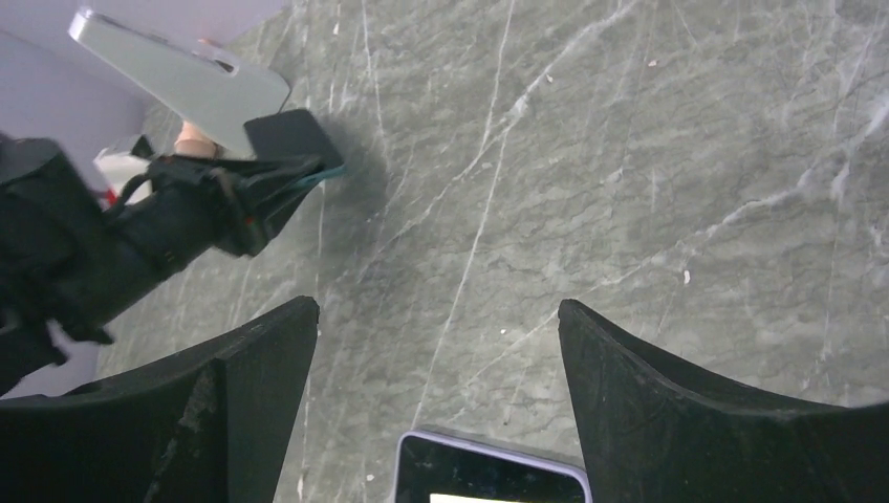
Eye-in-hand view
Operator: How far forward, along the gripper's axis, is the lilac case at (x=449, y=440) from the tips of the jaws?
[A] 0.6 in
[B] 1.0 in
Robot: B
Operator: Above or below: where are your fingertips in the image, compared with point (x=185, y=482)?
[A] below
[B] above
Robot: B
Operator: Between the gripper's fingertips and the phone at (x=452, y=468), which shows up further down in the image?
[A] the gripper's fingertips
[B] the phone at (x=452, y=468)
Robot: B
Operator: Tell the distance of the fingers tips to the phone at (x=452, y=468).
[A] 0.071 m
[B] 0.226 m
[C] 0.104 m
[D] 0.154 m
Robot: B
